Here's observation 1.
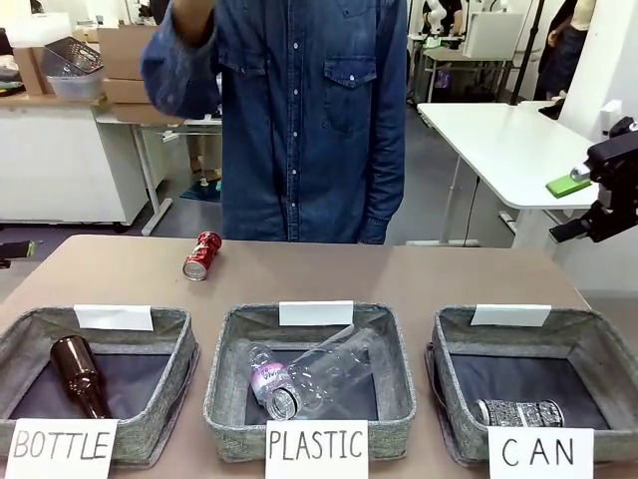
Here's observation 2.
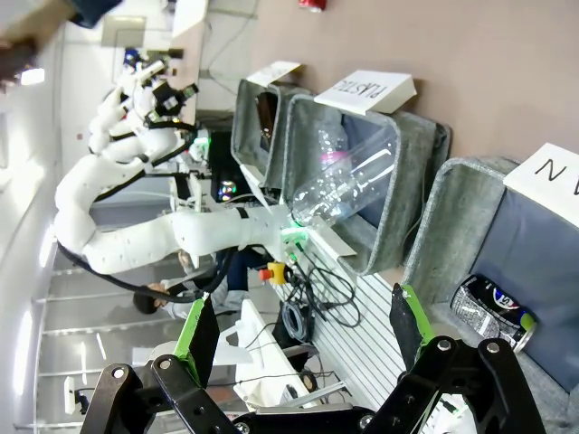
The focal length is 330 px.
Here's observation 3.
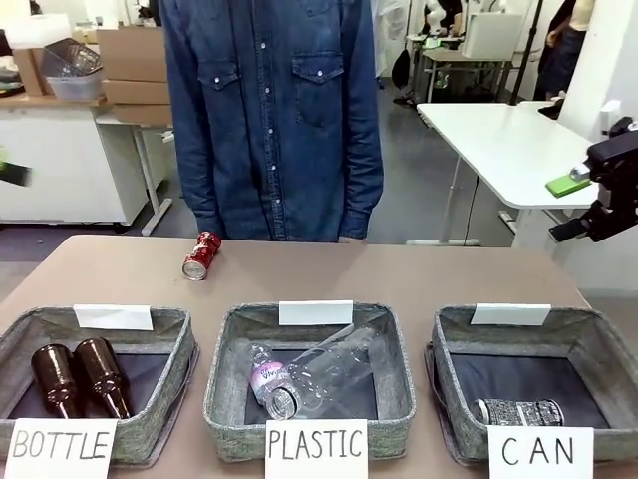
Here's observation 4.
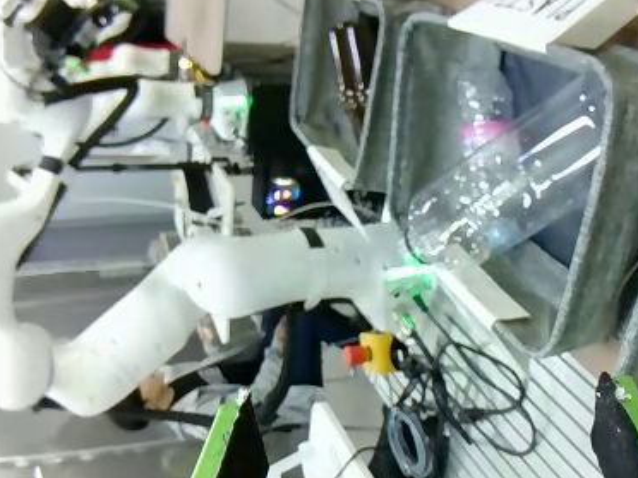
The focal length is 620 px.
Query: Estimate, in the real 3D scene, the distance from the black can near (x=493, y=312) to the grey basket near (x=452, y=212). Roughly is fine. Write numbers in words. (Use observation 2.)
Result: twelve centimetres
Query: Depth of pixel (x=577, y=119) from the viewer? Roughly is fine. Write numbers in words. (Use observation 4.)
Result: thirty-nine centimetres
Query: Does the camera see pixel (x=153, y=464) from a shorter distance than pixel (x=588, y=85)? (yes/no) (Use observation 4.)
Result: no
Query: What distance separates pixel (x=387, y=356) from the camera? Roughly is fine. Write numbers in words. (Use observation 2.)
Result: sixty-nine centimetres
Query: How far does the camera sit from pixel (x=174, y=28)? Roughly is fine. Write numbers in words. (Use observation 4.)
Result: two hundred eleven centimetres
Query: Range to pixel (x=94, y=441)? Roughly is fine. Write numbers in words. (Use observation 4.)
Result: three hundred nine centimetres
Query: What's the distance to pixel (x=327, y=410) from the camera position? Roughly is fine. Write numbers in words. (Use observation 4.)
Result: one hundred fifteen centimetres
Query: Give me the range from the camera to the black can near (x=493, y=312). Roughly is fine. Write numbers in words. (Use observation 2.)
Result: thirty-one centimetres
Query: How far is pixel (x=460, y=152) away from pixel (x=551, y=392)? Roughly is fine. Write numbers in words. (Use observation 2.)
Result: thirty-two centimetres
